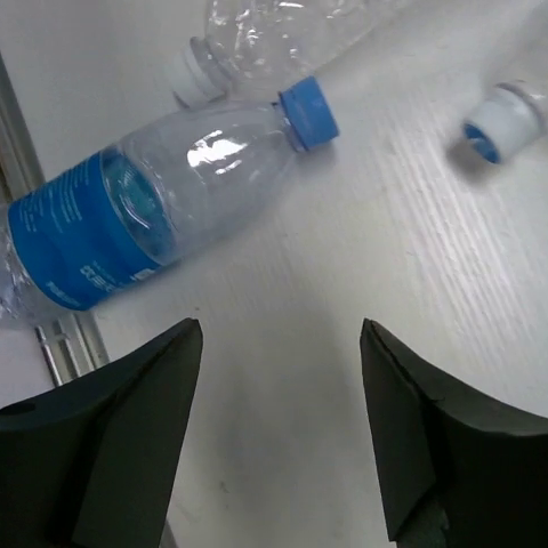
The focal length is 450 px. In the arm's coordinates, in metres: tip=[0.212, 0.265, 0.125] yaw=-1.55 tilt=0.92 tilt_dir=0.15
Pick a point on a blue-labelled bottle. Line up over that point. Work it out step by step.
Blue-labelled bottle: pixel (94, 240)
Where the gripper would land: (320, 314)
Error right in the picture ≈ -0.110 m
Error up in the picture ≈ 0.038 m
Picture right, in the arm's axes = (cos(yaw), sin(yaw)) = (cos(-1.55), sin(-1.55)) = (0.021, -1.000)
Picture up, in the arm's axes = (-sin(yaw), cos(yaw)) = (1.000, 0.021)
Move = error right * picture right + error up * picture up = -0.110 * (0.021, -1.000) + 0.038 * (1.000, 0.021) = (0.036, 0.111) m
Target = tip + move = (0.212, 0.265) + (0.036, 0.111) = (0.248, 0.376) m
Length of the move = sqrt(0.036^2 + 0.111^2) = 0.117 m
Lined up before moving (within 0.02 m)? 0.117 >= 0.02, so no
